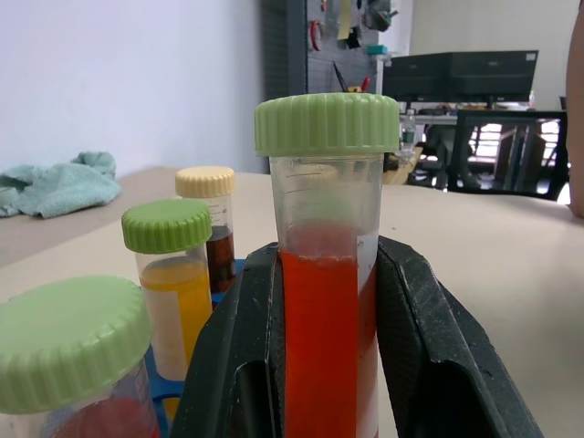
Q1. How far apart are the red test tube at (323, 300) and the point at (130, 293) in real space, point to point (centimeters)? Leave out the unit.
A1. 4.9

Q2. the red test tube at (323, 300) further than 20cm from cam
A2. No.

Q3. how far is it the point at (60, 362) to the point at (367, 298)
Report lengths in centimeters. Leave out the unit.
A3. 6.7

Q4. Of the two, the point at (206, 332) and the point at (464, 165), which is closest to the camera?
A4. point at (206, 332)

Q5. Depth estimate for the point at (130, 293), please. Report lengths in centimeters. Leave out the unit.
A5. 9.2

